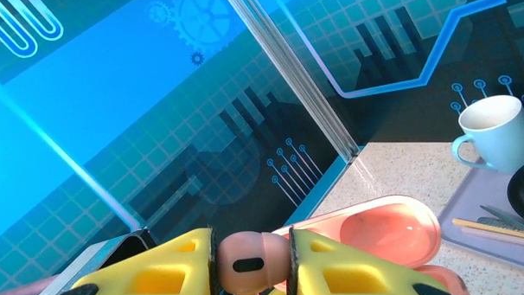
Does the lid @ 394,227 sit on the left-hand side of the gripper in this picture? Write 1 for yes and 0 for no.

0

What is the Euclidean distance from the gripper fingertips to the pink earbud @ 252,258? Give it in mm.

Approximately 14mm

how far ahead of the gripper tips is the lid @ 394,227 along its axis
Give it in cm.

Approximately 1.0cm

